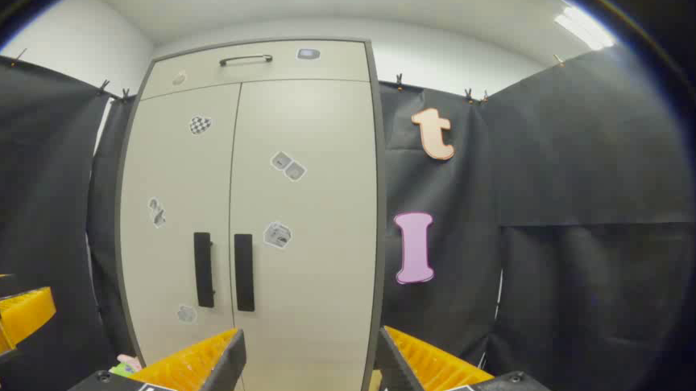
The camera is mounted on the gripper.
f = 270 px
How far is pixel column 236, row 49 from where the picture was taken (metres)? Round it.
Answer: 0.47 metres
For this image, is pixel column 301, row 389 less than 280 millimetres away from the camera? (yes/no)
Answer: No
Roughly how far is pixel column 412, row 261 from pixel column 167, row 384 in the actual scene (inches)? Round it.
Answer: 40 inches
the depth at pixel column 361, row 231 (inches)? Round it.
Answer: 17 inches
